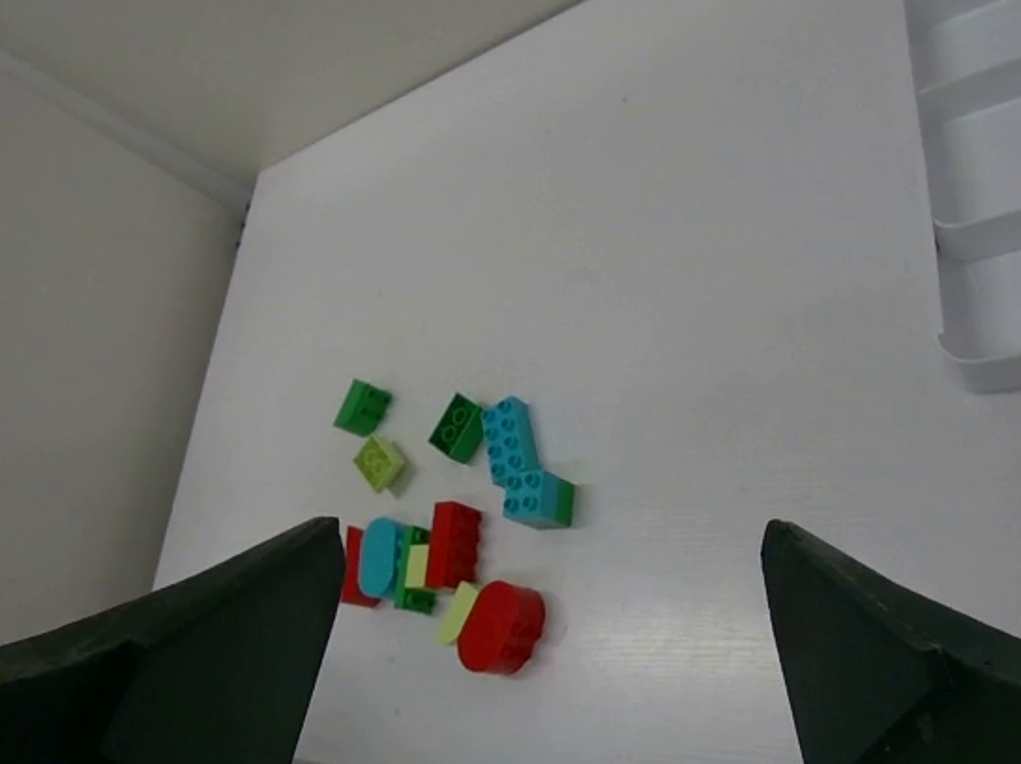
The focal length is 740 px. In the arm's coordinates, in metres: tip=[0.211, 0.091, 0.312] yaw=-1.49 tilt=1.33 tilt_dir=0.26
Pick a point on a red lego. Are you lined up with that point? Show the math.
Red lego: at (456, 523)
Spot straight below the gripper: (898, 670)
Gap right in the image ≈ -0.284 m
Gap up in the image ≈ 0.116 m
Image right, in the arm's axes = (cos(yaw), sin(yaw)) = (cos(-1.49), sin(-1.49)) = (0.081, -0.997)
Image up, in the arm's axes = (-sin(yaw), cos(yaw)) = (0.997, 0.081)
Move = gap right · image right + gap up · image up = -0.284 · (0.081, -0.997) + 0.116 · (0.997, 0.081) = (0.093, 0.293) m
New position = tip + move = (0.211, 0.091) + (0.093, 0.293) = (0.304, 0.384) m
Distance to move = √(0.093² + 0.293²) = 0.307 m
Lined up (within 0.02 m)? 0.307 ≥ 0.02, so no
